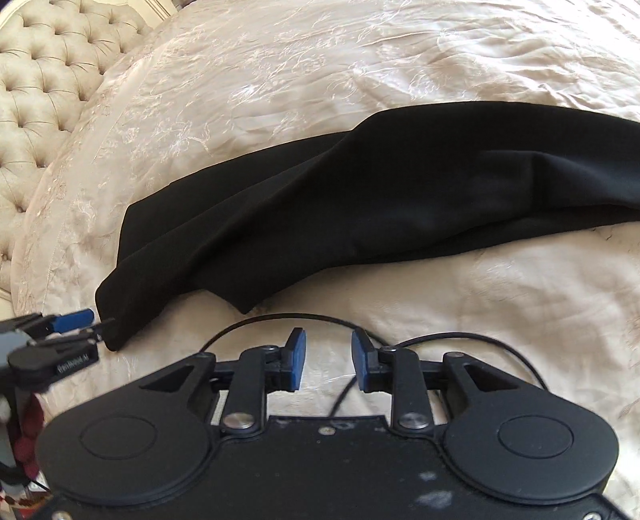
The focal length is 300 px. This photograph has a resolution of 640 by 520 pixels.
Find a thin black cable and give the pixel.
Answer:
[279, 316]

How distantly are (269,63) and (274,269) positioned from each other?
38.8 cm

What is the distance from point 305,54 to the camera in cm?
37.5

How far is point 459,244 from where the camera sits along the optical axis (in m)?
0.208

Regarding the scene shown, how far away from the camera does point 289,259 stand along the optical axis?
0.763 feet

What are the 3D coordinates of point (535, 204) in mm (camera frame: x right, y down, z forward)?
(162, -47, 191)

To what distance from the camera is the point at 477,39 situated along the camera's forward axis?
27.3 centimetres

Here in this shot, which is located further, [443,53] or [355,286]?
[443,53]

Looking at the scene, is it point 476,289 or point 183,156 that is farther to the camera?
point 183,156

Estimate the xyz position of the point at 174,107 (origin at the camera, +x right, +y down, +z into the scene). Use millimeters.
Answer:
(-316, -319, 487)

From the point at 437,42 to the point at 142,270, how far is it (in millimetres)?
447

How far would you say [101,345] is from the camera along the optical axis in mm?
315

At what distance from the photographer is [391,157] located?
0.763 ft

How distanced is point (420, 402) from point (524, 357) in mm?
150

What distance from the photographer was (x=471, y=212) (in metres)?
0.208

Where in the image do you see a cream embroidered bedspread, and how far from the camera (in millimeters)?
[360, 52], 327 millimeters

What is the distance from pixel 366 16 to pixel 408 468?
0.562 metres

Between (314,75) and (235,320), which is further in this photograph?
(314,75)

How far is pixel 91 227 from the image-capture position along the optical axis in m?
0.434
